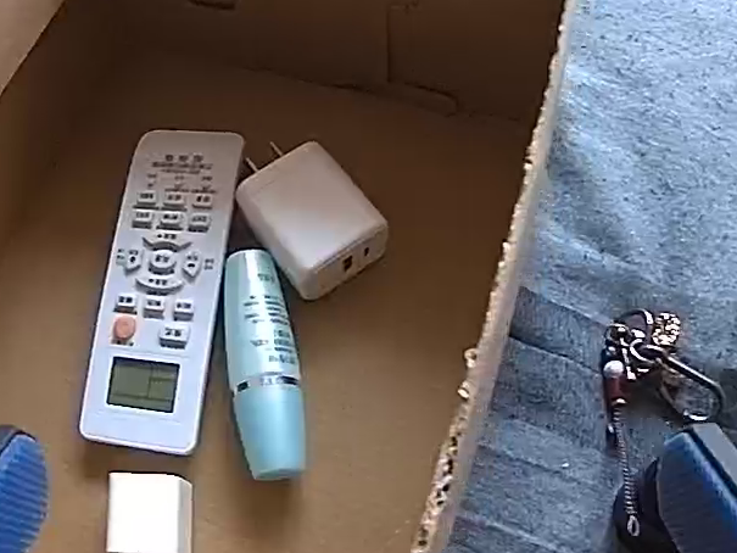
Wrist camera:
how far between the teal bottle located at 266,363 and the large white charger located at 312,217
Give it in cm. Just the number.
5.9

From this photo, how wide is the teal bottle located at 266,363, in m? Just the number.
0.026

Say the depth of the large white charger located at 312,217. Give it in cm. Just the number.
28.6

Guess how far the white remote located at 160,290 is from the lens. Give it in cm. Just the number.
28.2

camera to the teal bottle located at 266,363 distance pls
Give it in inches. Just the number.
10.3

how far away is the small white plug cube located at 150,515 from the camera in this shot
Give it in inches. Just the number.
9.2

